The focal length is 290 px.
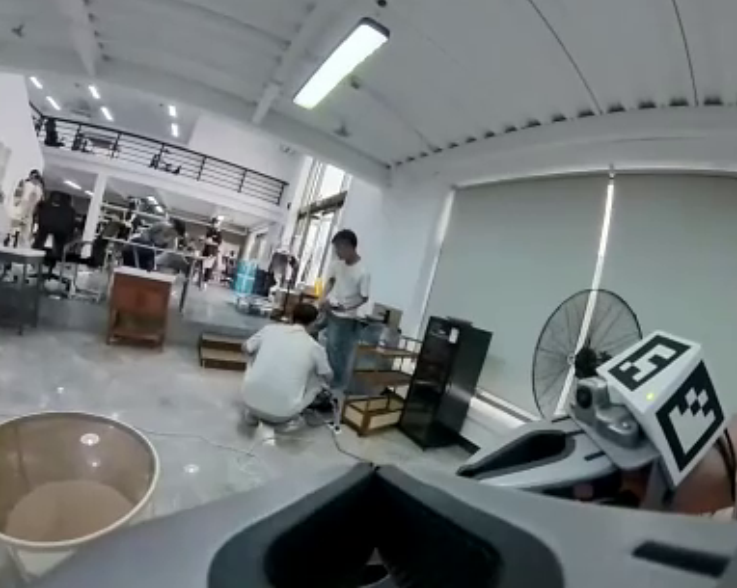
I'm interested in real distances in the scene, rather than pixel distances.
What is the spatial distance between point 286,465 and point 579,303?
193.7 cm

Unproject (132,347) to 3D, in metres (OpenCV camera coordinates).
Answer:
(-2.495, 0.521, 2.552)

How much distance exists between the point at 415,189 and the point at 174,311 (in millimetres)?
3397

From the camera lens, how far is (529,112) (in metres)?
2.138

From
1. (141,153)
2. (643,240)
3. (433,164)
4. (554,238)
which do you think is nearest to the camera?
(643,240)

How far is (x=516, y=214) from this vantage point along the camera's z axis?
2.636 meters

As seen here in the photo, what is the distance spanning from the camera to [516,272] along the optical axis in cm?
252.6

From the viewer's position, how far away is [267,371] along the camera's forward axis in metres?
1.785

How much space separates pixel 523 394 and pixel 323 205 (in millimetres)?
4330

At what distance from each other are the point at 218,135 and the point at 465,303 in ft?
15.372

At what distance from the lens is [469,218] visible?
10.196 feet

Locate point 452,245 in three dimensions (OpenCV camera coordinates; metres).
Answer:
(0.953, -0.561, 3.237)

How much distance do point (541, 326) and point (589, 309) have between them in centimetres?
89.9

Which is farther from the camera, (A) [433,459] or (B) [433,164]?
(B) [433,164]

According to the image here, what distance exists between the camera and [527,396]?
2169 mm

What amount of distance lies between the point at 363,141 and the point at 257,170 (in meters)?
2.229

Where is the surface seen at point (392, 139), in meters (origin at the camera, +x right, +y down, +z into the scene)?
(0.279, -1.861, 3.304)

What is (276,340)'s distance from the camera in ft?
6.203

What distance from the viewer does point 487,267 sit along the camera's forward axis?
279.6 cm

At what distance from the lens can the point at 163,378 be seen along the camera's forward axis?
2148 mm

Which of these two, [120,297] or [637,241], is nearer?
[637,241]

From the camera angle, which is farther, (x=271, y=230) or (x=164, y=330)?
(x=271, y=230)

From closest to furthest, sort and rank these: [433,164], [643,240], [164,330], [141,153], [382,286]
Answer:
[643,240] < [164,330] < [433,164] < [382,286] < [141,153]
